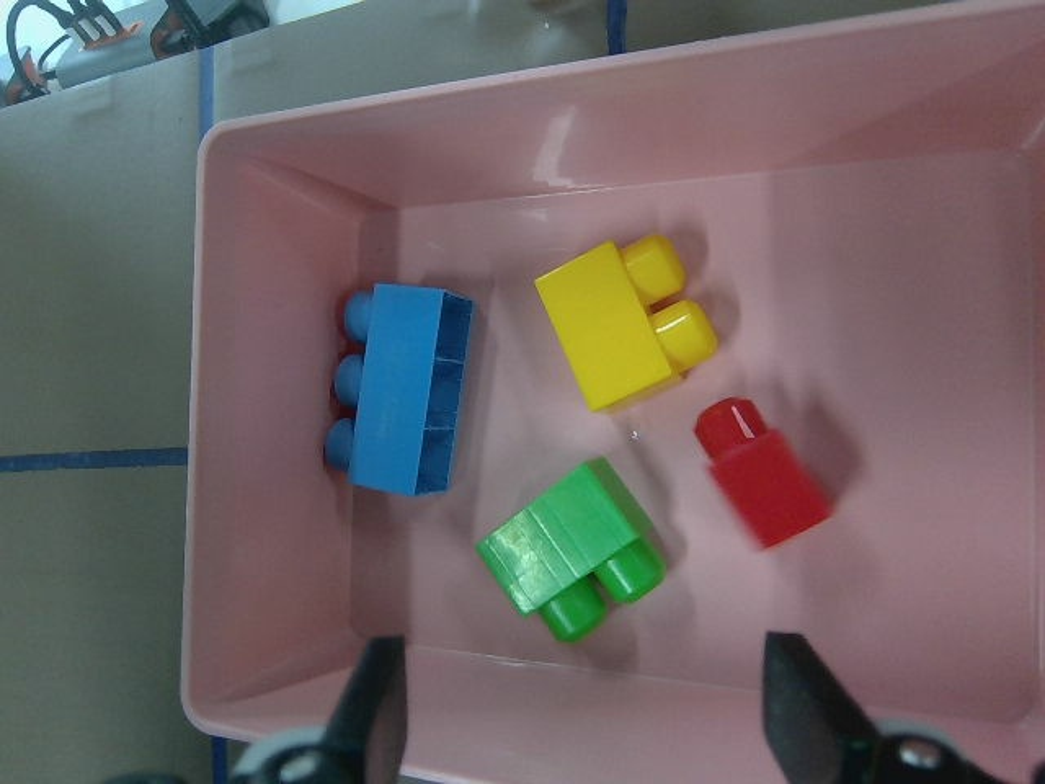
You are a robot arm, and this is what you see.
Is the pink box located at (840, 175) more or less of a hazard to an arm working on the right side of the view than to one on the left? Answer: more
If a robot correctly reported which side of the red block located at (756, 469) the blue block located at (404, 384) is on, what did it report, right or left? Answer: left
Which side of the blue block located at (404, 384) needs a block so the green block located at (575, 539) can't slide sideways into it, right or left, from the camera's view? Answer: right
